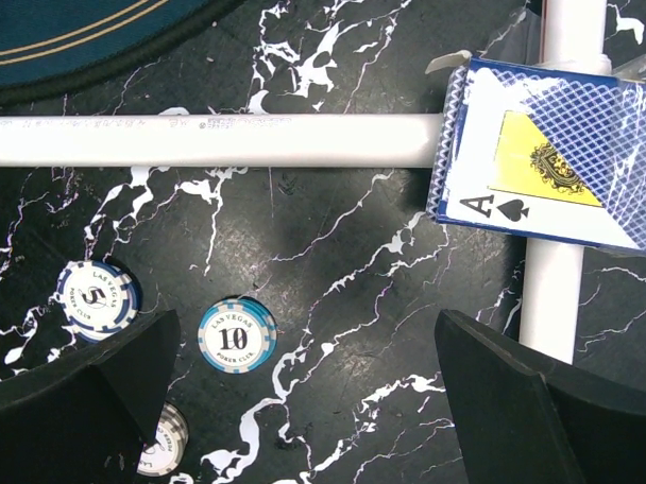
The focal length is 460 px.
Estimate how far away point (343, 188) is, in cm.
24.4
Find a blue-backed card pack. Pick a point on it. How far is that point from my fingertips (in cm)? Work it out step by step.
Where the fingertips would meet: at (306, 318), depth ~ 14.9 cm
Blue-backed card pack: at (565, 143), depth ~ 18.0 cm
Ahead = object depth - fingertip depth = 18.0 - 14.9 = 3.1 cm
Right of the fingertips ~ 10.2 cm
Down from the fingertips ~ -6.5 cm
Total distance = sqrt(ahead**2 + right**2 + down**2) = sqrt(3.1**2 + 10.2**2 + (-6.5)**2) = 12.5 cm
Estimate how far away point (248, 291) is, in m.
0.26
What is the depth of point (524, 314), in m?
0.23
